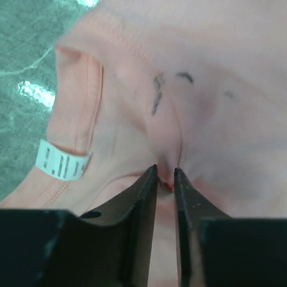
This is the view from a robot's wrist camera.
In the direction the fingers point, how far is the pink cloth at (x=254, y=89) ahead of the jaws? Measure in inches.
About 2.2 in, forward only.

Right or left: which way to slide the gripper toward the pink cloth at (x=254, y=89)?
right

